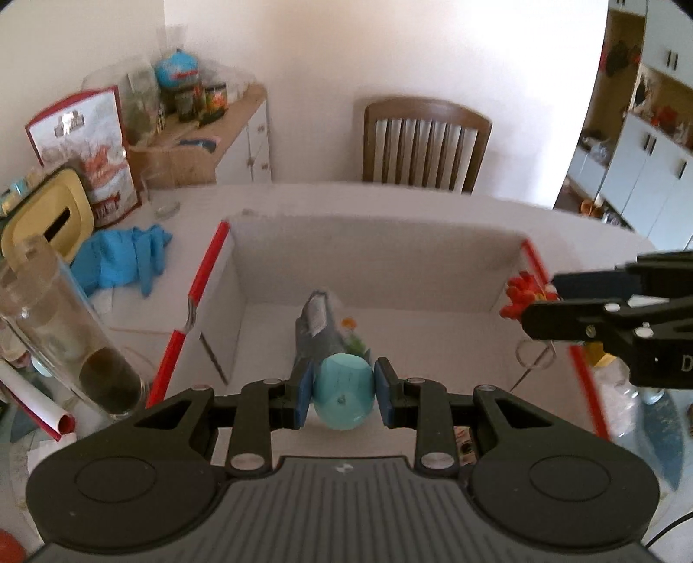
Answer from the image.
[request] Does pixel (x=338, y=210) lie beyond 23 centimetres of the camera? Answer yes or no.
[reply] Yes
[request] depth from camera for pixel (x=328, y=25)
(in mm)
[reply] 761 millimetres
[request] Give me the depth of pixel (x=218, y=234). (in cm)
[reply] 24.7 centimetres
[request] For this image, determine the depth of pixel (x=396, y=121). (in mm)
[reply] 955 millimetres
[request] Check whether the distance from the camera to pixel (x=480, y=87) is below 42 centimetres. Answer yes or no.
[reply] No
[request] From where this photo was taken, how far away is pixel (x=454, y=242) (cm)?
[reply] 27.2 centimetres
